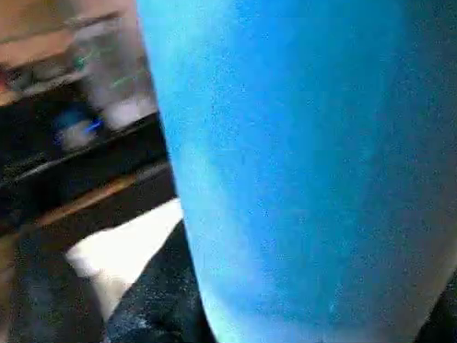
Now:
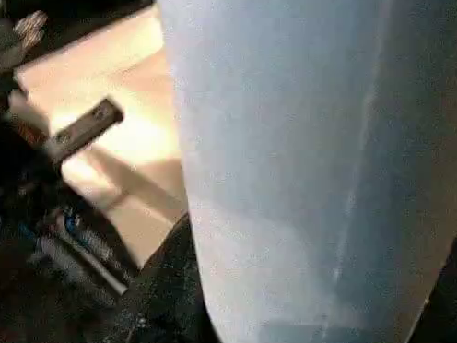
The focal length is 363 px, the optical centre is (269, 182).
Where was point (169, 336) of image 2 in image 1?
on the gripper
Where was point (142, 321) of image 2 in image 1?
on the gripper
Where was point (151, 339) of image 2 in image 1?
on the gripper
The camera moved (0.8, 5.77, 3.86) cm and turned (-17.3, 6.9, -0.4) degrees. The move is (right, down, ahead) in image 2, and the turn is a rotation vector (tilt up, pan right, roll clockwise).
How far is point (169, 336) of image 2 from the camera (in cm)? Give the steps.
In image 1: it moves with the camera, so can't triangulate
Depth by eye ~ 6.9 cm
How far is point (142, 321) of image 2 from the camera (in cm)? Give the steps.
In image 1: it moves with the camera, so can't triangulate
Depth by eye ~ 6.8 cm
